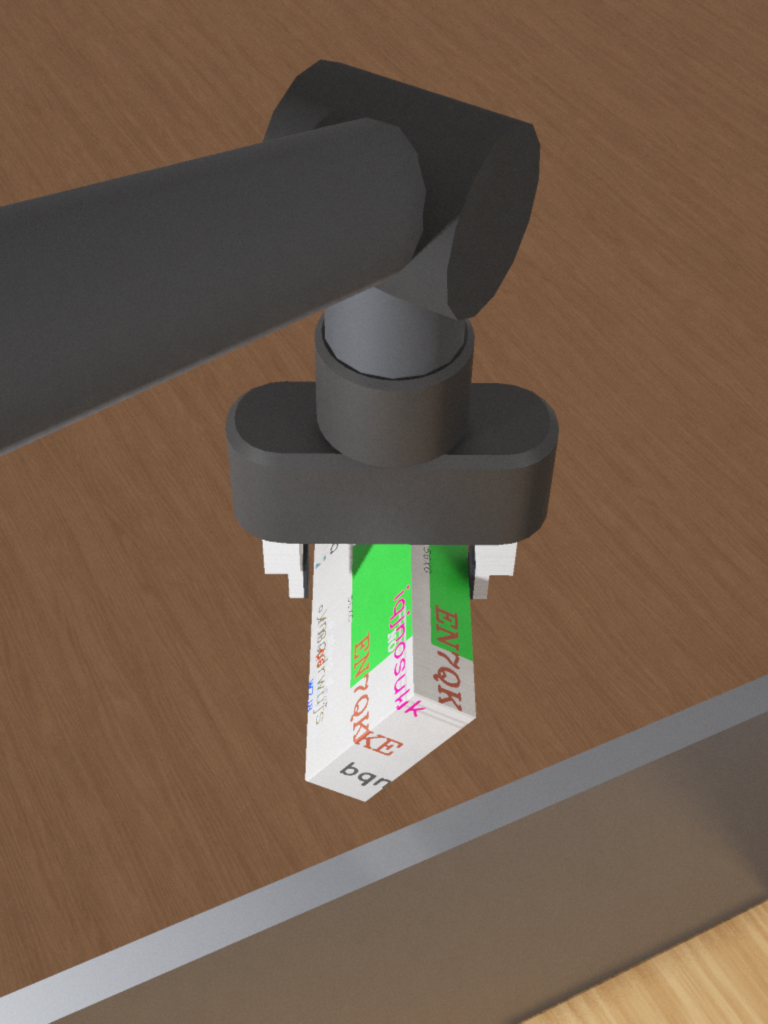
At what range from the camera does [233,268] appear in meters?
0.40

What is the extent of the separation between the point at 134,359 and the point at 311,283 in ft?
0.30

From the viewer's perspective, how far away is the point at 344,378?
0.58 meters

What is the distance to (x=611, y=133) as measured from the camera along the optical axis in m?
3.64

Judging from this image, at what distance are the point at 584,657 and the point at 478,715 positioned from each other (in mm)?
220

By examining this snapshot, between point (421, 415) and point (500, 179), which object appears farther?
point (421, 415)

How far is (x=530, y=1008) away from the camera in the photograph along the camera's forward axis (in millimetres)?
858

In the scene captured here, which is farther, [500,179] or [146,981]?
[146,981]

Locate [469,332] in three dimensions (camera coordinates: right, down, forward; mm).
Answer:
(35, -74, 599)

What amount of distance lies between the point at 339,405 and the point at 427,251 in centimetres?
10.6

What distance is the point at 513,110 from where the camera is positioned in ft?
12.14

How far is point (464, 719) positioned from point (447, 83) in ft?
11.02

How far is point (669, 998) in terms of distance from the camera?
87.9 centimetres

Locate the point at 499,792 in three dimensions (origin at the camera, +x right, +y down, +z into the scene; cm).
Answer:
(5.6, 13.7, 70.6)

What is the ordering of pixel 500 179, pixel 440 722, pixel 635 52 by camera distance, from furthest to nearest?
pixel 635 52 > pixel 440 722 > pixel 500 179

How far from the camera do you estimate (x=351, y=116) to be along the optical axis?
1.695 feet

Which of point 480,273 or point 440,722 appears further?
point 440,722

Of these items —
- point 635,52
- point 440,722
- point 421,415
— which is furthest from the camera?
point 635,52

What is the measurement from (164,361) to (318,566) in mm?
402

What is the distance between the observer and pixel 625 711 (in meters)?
2.26

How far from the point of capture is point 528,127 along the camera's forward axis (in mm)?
525

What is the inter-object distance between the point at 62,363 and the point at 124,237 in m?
0.04

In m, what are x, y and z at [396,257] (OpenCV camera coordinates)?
(0.004, -0.088, 0.498)
